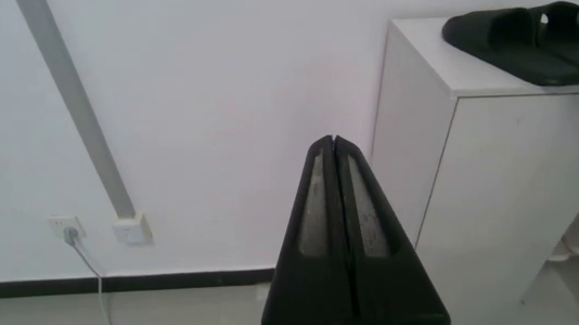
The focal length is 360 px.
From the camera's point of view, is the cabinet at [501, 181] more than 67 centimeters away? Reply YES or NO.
NO

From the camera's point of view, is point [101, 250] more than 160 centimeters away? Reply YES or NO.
NO

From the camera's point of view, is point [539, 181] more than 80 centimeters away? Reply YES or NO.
NO

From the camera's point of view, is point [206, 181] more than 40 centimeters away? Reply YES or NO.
YES

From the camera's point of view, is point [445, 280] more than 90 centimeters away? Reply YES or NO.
NO

